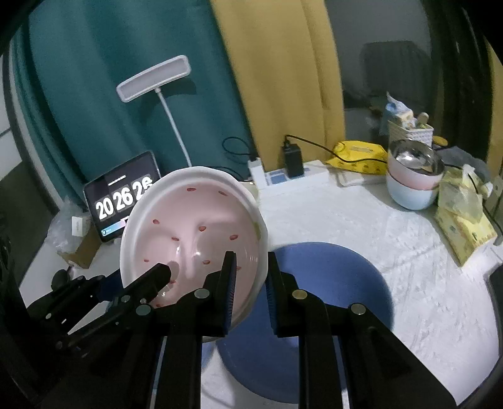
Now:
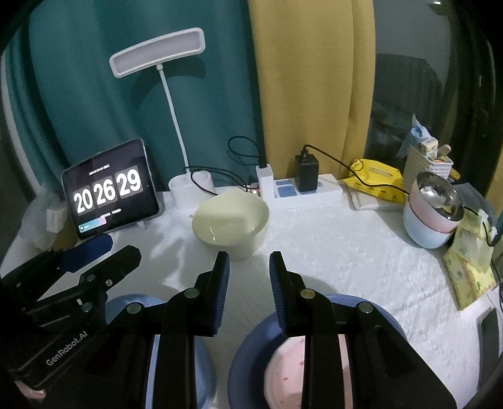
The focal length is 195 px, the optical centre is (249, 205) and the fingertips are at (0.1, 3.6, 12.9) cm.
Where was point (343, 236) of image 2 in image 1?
[331, 210]
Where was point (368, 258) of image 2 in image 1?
[355, 225]
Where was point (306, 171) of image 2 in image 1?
[291, 158]
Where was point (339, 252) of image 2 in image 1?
[327, 223]
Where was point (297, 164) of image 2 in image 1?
[283, 153]
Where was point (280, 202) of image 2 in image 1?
[273, 188]
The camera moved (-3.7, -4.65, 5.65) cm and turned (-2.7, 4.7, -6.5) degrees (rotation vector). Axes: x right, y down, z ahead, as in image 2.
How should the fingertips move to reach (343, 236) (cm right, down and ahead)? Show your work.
Same point in image 1: (331, 210)
Lens distortion: too large to triangulate
Depth by eye ~ 31.2 cm
Right of the camera ~ 16.6 cm
Down from the camera ~ 5.5 cm
Offset = (right, down, depth) - fingertips = (16.6, 5.5, 31.2) - (0.1, 3.6, 12.9) = (16.5, 1.9, 18.3) cm
Between the fingers? no
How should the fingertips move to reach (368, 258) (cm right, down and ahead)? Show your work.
Same point in image 1: (355, 225)
Lens distortion: too large to triangulate
Depth by eye ~ 26.7 cm
Right of the camera ~ 19.7 cm
Down from the camera ~ 8.8 cm
Offset = (right, down, depth) - fingertips = (19.7, 8.8, 26.7) - (0.1, 3.6, 12.9) = (19.6, 5.2, 13.8) cm
Between the fingers? no
